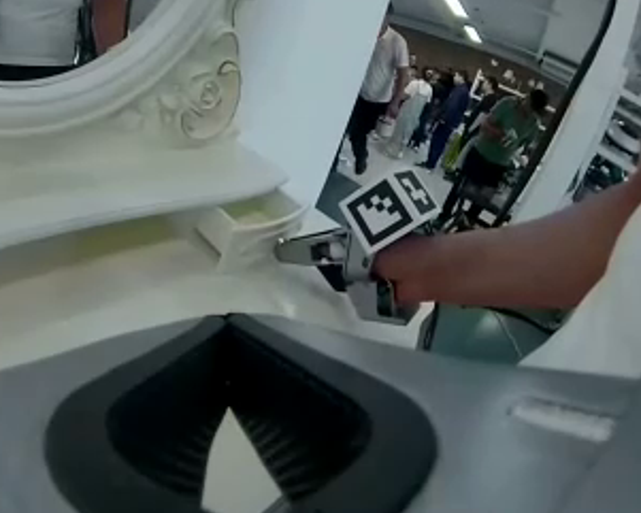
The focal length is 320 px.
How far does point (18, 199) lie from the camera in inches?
9.22

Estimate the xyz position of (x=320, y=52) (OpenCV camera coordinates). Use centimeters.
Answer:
(2.4, -44.8, 63.7)

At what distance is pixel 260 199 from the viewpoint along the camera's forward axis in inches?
20.14

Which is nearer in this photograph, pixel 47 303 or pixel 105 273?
pixel 47 303

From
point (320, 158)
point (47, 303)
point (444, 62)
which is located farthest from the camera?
point (444, 62)

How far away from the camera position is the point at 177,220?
1.446 ft

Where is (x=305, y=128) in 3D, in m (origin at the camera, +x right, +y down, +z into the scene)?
(-0.027, -0.323, 0.789)

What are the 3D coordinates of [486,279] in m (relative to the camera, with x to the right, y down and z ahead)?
(0.164, 0.028, 0.332)

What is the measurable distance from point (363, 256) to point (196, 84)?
320 mm

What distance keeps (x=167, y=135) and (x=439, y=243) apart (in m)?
0.389

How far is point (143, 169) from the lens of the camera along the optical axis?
0.380 metres

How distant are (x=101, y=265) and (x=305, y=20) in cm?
57.0

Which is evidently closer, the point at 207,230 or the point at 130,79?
the point at 130,79

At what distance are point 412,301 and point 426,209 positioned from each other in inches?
3.96

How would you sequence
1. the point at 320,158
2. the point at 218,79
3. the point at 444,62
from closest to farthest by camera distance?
the point at 218,79 < the point at 320,158 < the point at 444,62

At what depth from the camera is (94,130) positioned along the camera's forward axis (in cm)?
30.6

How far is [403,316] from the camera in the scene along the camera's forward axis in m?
0.389

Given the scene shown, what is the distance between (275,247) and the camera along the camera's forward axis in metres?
0.442

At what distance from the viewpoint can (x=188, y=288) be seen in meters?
0.391

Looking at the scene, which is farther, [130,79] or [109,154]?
[109,154]

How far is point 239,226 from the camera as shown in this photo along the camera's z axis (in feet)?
1.314

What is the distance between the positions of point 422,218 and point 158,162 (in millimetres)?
352

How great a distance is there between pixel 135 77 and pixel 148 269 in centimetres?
24.8
